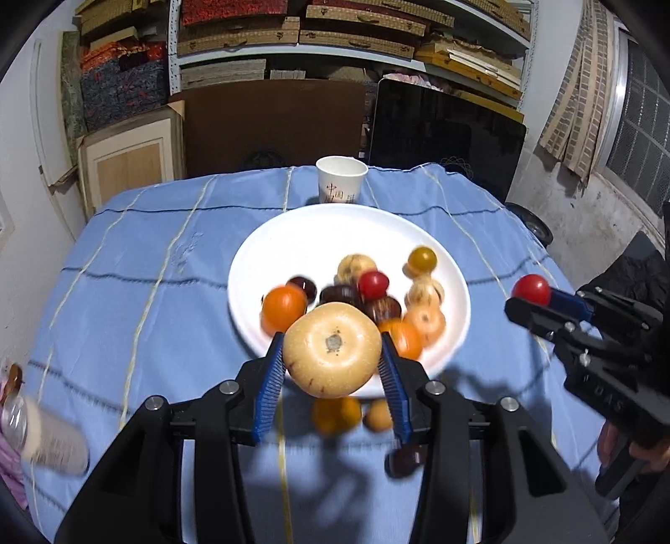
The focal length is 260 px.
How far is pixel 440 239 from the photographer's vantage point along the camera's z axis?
0.369m

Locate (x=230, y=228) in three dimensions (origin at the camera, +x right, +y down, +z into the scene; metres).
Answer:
(-0.145, -0.069, 0.347)

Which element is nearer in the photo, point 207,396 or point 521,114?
point 207,396

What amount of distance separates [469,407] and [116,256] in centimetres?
42.5

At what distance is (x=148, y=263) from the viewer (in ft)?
0.929

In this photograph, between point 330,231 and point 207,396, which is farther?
point 330,231

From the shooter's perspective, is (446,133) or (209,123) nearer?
(209,123)

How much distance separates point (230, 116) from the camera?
905 millimetres

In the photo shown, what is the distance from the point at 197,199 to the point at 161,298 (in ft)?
0.716

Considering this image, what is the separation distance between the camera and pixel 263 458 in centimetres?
16.1

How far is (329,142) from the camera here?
3.553 ft

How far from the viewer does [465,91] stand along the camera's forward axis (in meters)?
1.001

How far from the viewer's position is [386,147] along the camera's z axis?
1.075 metres

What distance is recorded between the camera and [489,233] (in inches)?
15.90

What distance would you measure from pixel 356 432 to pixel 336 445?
20mm

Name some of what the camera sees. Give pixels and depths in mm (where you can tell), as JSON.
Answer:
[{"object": "dark plum", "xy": [404, 458], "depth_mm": 149}, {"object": "paper cup", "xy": [341, 184], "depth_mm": 325}, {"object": "bottle", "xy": [46, 440]}, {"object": "white plate", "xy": [318, 234], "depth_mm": 332}, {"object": "pale yellow round fruit", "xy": [333, 350], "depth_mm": 96}, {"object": "small brown fruit", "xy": [377, 414], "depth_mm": 177}]

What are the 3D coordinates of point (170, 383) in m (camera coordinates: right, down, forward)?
(-0.148, 0.099, 0.189)

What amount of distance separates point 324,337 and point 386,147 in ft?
3.894
